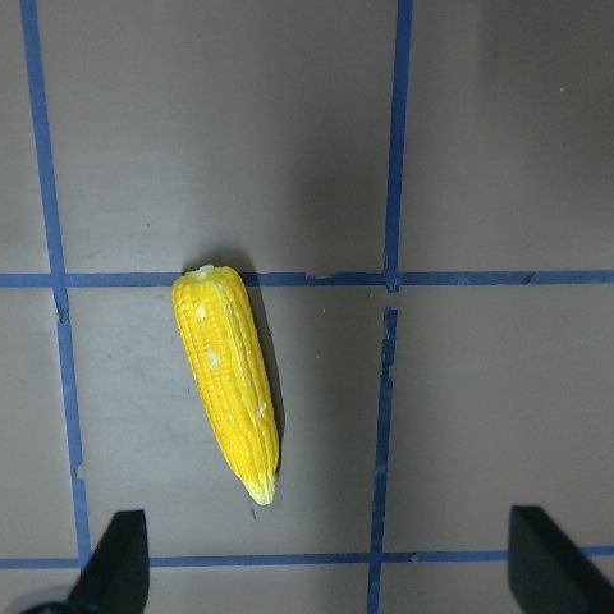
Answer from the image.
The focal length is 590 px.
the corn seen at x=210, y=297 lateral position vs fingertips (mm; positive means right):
-57
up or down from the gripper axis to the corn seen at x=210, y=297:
up
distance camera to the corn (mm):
377
